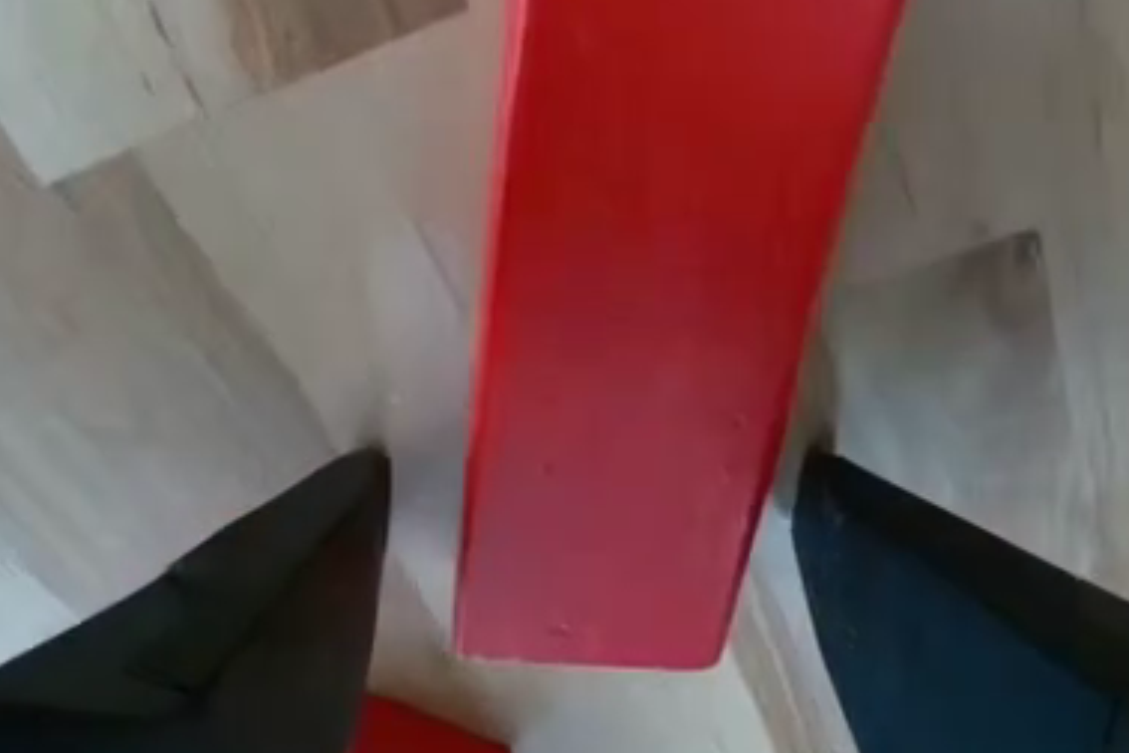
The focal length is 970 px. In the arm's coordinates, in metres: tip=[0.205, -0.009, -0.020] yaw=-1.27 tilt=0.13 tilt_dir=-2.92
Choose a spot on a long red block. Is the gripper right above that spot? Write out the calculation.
Long red block: at (676, 237)
Where the gripper would land: (607, 503)
Error right in the image ≈ 0.003 m
Error up in the image ≈ 0.040 m
Image right, in the arm's axes = (cos(yaw), sin(yaw)) = (cos(-1.27), sin(-1.27)) = (0.296, -0.955)
Image up, in the arm's axes = (-sin(yaw), cos(yaw)) = (0.955, 0.296)
Move = error right × image right + error up × image up = 0.003 × (0.296, -0.955) + 0.040 × (0.955, 0.296) = (0.039, 0.009) m
Goal = tip + move = (0.205, -0.009) + (0.039, 0.009) = (0.244, 0.000) m
Length of the move = √(0.039² + 0.009²) = 0.040 m
Lined up (within 0.02 m)? 0.040 ≥ 0.02, so no
